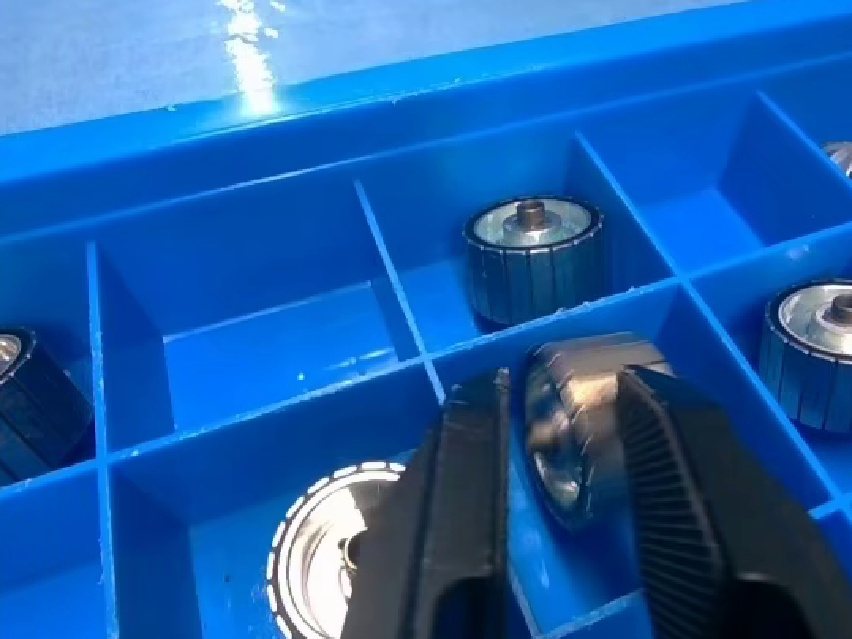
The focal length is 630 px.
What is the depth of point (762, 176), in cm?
16.8
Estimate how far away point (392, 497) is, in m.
0.070
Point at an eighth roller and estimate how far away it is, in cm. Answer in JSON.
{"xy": [569, 419], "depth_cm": 10.4}
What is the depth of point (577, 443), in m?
0.103
